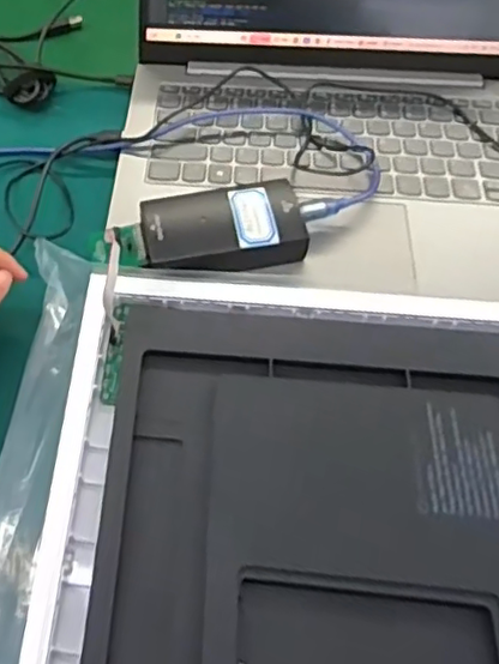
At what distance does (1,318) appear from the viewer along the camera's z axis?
1.433 ft

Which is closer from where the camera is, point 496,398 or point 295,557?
point 295,557

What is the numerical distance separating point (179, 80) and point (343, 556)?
0.367m

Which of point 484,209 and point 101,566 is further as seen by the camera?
point 484,209

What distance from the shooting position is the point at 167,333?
1.407ft

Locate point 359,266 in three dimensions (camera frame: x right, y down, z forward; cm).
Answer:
(7.1, -4.6, 48.3)

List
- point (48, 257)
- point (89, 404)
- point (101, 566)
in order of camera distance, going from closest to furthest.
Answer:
1. point (101, 566)
2. point (89, 404)
3. point (48, 257)

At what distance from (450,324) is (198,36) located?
29.8cm

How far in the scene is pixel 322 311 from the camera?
45.1 cm

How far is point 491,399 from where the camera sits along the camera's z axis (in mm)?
424

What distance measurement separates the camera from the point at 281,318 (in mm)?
448

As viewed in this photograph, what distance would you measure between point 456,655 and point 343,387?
0.125 meters

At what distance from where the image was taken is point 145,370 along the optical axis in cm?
41.6

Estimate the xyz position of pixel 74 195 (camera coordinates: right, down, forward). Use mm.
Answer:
(-127, -99, 491)

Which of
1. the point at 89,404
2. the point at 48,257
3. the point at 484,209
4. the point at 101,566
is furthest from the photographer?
the point at 484,209

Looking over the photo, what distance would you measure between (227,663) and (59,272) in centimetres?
23.3

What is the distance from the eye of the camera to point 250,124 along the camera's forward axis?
1.740 feet

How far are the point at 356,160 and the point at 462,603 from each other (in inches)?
11.28

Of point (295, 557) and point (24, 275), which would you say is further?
point (24, 275)

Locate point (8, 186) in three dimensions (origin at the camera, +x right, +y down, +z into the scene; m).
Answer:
(-0.180, -0.108, 0.496)

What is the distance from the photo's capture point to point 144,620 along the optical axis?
35.9 cm

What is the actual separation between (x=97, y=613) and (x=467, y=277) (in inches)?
11.62

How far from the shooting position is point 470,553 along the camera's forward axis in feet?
1.270
